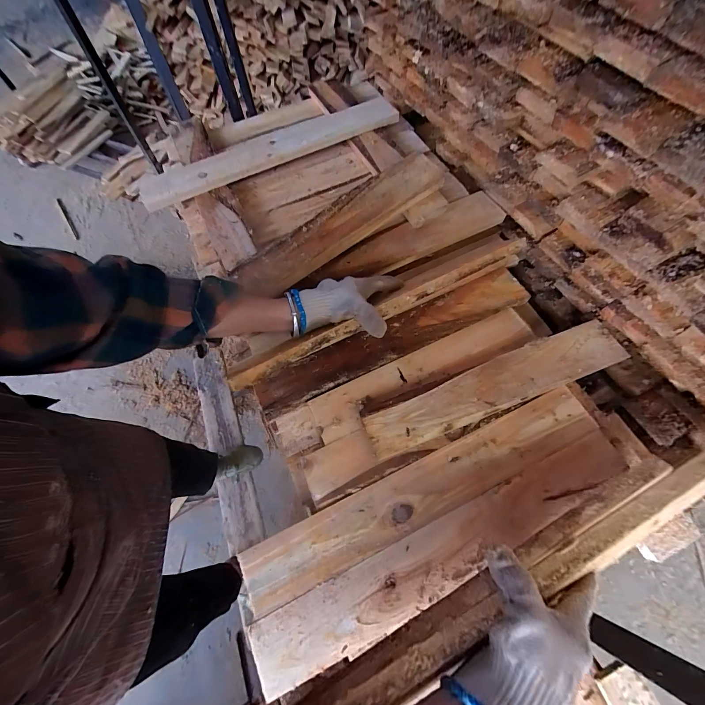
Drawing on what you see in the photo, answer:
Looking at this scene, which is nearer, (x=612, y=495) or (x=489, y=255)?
(x=612, y=495)

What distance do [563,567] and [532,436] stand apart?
17.6cm

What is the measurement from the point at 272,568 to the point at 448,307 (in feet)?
1.48

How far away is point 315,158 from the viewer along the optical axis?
626 millimetres

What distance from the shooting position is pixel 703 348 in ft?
1.25

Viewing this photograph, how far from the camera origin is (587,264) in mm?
447

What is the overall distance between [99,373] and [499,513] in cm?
211.6

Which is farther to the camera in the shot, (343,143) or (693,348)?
(343,143)

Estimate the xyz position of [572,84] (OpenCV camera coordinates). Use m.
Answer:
(0.271, -0.331, 0.382)

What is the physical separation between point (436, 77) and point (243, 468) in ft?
3.73

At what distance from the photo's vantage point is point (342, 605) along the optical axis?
360mm

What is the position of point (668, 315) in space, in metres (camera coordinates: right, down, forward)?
(0.405, -0.047, 0.398)

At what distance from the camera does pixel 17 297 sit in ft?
0.70

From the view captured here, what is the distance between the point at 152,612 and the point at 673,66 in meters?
0.97

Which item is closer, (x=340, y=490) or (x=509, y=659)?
(x=509, y=659)

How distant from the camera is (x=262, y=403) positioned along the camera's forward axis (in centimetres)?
46.7

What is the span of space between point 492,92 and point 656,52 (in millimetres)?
196

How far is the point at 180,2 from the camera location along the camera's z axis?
3.948ft

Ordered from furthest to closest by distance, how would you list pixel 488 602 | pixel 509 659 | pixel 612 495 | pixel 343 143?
pixel 343 143 → pixel 612 495 → pixel 488 602 → pixel 509 659

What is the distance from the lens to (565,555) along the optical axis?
0.29 m

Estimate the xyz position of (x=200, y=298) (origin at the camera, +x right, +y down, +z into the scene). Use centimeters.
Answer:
(-16.6, -5.9, 34.0)

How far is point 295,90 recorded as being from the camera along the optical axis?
4.567 ft

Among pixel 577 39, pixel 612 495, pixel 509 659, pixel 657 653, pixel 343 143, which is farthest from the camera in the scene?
pixel 343 143
